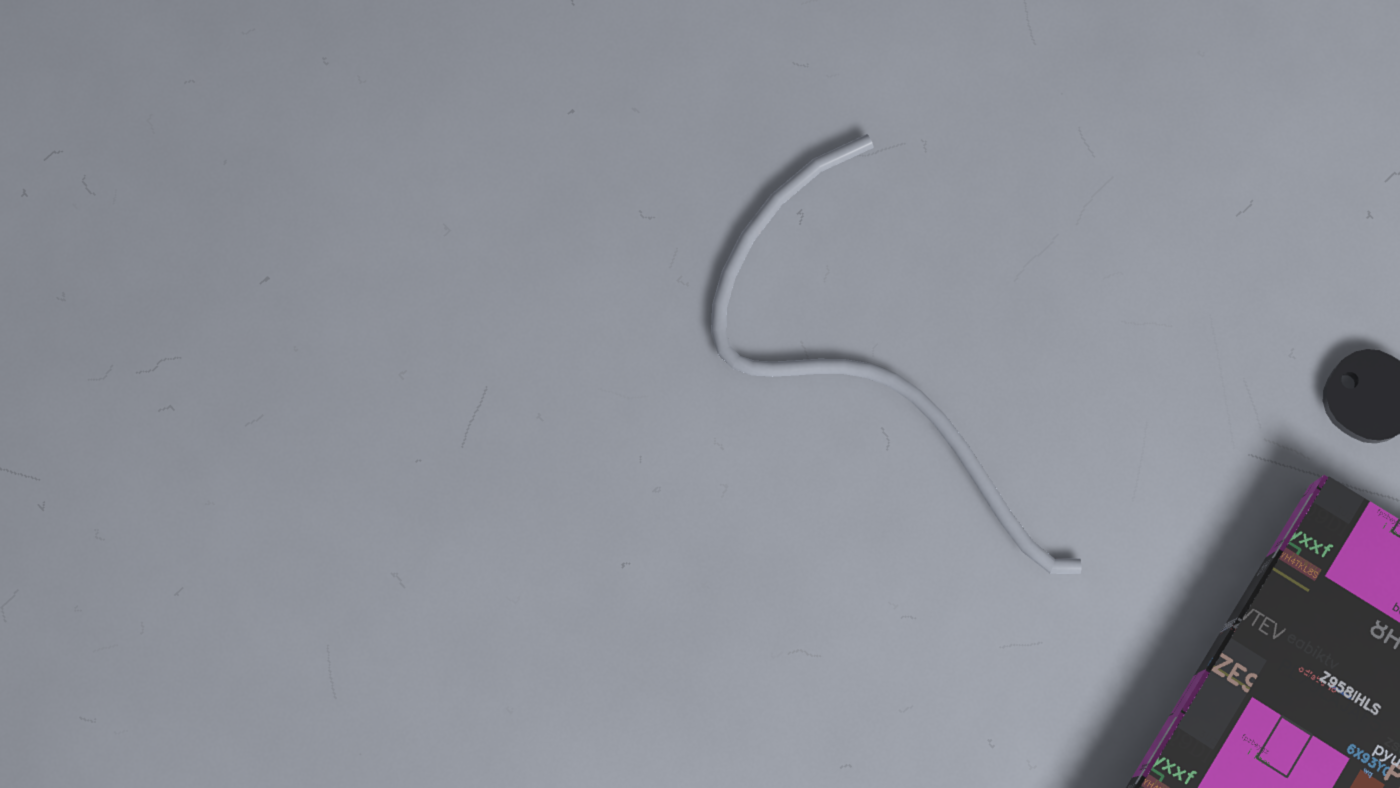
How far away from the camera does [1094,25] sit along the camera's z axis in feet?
1.79

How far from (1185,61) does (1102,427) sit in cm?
9.2

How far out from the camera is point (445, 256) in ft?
1.76

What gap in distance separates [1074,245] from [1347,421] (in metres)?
0.07

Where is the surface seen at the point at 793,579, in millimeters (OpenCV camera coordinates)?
(21, 43, 519)

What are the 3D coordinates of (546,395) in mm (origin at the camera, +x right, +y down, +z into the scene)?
(-36, 0, 530)

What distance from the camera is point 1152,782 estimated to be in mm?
494

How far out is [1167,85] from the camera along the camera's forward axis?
1.780 feet

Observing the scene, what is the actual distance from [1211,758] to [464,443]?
183 millimetres

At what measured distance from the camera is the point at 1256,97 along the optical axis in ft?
1.78

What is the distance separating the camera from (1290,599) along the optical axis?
502 millimetres

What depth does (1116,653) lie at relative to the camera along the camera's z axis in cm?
51.4

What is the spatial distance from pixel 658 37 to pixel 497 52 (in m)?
0.04

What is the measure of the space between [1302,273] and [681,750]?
18.3 centimetres

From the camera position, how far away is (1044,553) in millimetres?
516

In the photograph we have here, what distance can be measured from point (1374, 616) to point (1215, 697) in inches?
1.57

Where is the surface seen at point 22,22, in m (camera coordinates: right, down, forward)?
(-0.165, -0.090, 0.552)

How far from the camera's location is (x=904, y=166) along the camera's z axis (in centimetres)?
54.0
